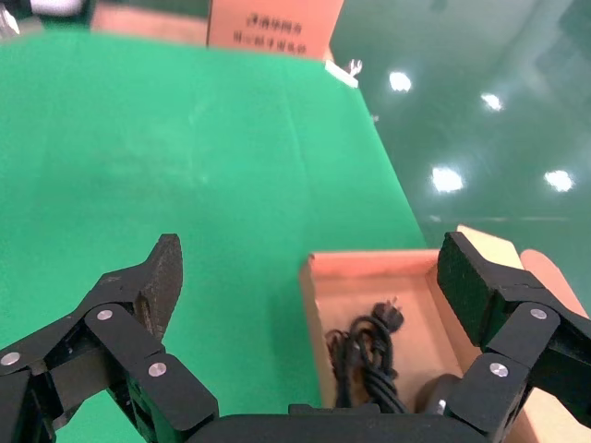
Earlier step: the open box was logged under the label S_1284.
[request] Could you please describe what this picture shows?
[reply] A black two-fingered gripper is held over a green-covered table, with an open cardboard box holding a black cable and plug near the right finger, an orange sign with dark printing at the back, and a shiny green floor beyond.
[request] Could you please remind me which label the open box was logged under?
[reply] The open box was logged under the label S_1284.
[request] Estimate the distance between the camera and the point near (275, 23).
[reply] 1390 mm
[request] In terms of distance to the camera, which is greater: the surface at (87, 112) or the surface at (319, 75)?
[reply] The surface at (319, 75)
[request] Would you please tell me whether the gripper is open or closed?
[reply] It is open.
